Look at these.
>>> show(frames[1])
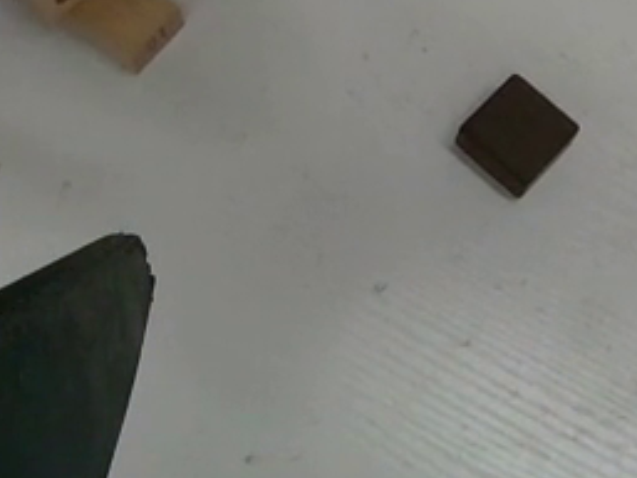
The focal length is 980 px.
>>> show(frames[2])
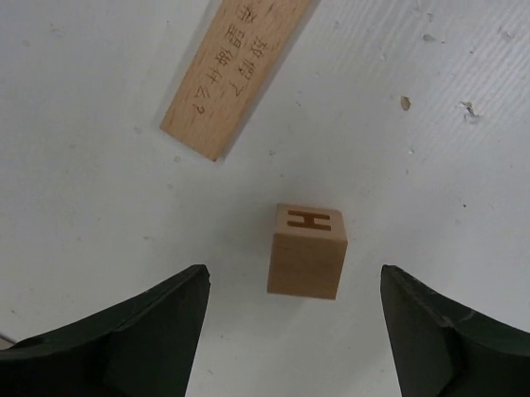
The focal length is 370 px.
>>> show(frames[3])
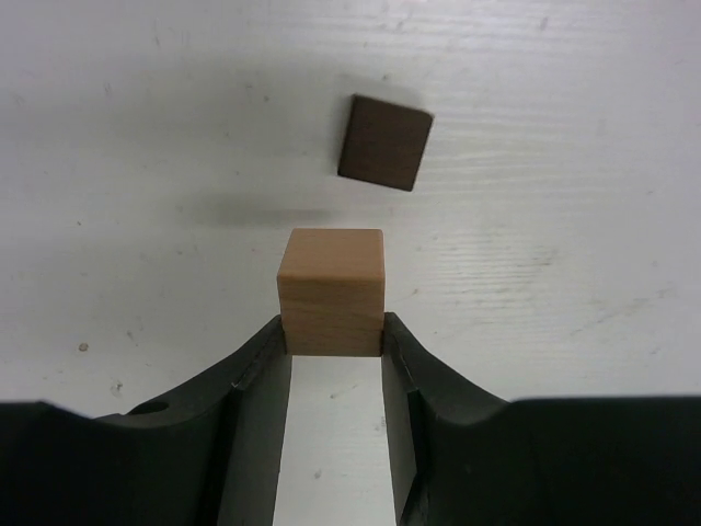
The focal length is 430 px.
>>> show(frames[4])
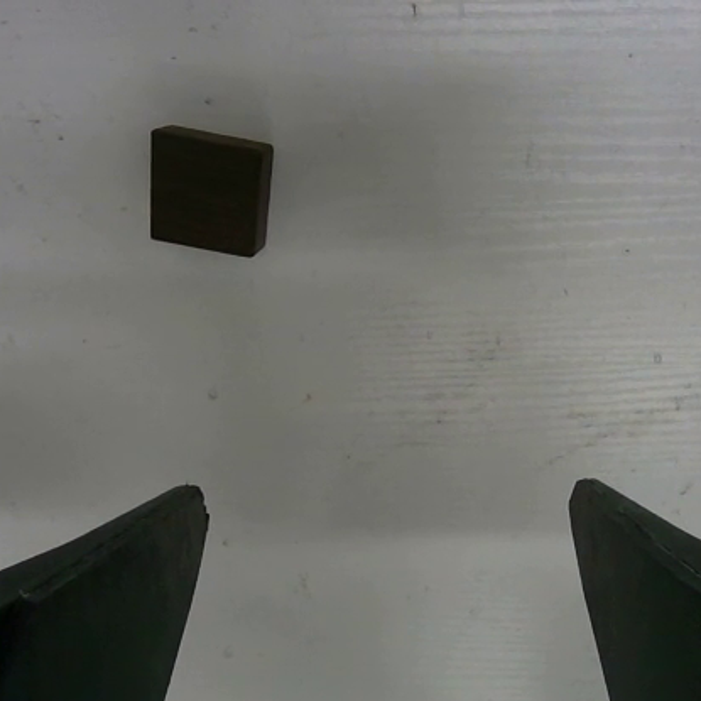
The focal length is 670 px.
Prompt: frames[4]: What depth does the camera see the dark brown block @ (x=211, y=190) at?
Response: 17.9 centimetres

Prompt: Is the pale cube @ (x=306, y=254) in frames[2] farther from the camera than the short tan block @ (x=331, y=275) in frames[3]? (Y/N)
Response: Y

